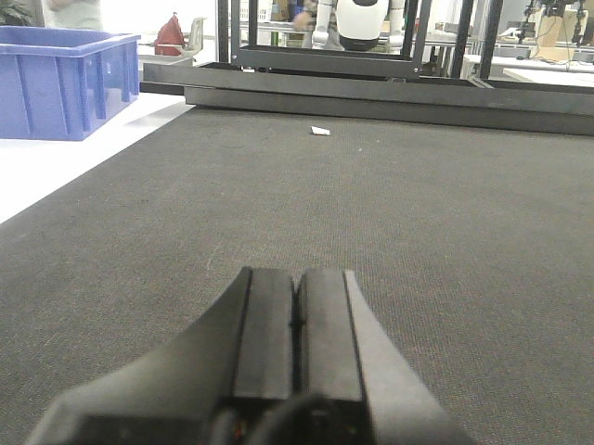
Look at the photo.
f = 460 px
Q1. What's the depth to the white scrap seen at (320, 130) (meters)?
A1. Around 0.858 m.

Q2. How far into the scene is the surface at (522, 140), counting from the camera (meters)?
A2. Around 0.871 m.

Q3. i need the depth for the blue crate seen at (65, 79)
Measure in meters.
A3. Around 0.778 m.

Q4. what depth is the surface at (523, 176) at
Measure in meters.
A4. Around 0.680 m.

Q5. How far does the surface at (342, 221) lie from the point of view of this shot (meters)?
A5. Around 0.503 m.

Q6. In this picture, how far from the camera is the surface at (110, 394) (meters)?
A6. Around 0.067 m.

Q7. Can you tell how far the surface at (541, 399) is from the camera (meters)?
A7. Around 0.277 m.

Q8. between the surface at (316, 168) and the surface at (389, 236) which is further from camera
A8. The surface at (316, 168).

